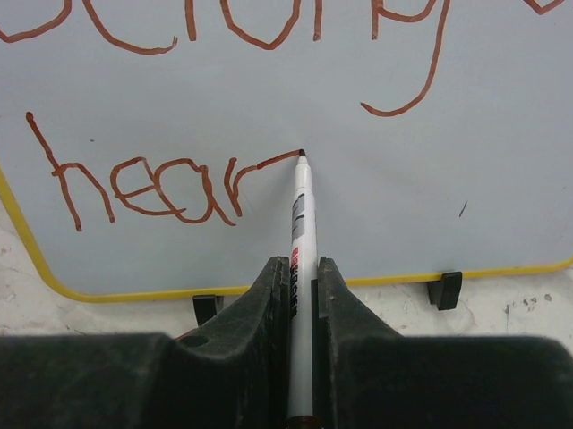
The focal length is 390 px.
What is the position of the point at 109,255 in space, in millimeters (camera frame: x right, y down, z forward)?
(-101, 23, 231)

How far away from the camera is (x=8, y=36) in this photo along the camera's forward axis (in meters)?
0.166

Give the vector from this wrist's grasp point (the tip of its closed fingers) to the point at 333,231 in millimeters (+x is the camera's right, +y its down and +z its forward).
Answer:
(20, -10, 79)

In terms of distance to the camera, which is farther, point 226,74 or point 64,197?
point 64,197

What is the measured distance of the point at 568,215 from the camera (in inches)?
8.99

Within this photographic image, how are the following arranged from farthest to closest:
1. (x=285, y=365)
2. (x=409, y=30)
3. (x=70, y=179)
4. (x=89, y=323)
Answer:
(x=89, y=323)
(x=70, y=179)
(x=409, y=30)
(x=285, y=365)

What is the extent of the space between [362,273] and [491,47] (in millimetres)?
146

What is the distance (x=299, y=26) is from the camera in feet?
0.546

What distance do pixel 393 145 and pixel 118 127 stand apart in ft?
0.442

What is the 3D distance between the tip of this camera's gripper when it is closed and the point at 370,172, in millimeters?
81

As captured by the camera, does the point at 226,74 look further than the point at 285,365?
Yes

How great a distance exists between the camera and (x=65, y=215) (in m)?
0.215

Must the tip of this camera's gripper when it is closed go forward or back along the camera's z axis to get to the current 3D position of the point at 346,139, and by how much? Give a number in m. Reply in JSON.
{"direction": "forward", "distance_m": 0.047}

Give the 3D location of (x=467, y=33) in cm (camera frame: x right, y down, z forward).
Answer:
(8.2, -8.2, 16.8)

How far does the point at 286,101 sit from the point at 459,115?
8.8 centimetres

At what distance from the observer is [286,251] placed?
234mm

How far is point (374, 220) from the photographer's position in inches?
8.83

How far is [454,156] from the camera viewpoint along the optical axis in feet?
0.666

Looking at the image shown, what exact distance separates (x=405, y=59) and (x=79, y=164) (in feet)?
0.541

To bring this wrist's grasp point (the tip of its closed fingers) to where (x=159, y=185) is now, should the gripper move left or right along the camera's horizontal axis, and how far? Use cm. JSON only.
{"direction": "left", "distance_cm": 7.3}

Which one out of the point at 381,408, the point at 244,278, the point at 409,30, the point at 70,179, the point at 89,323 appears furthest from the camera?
the point at 89,323

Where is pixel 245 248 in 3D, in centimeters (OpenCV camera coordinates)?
(-2.3, 2.0, 23.2)

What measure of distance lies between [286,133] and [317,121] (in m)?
0.016

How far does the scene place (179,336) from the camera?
266 mm

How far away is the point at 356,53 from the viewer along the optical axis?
0.566 ft

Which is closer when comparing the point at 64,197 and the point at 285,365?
the point at 285,365

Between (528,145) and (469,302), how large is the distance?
0.126 meters
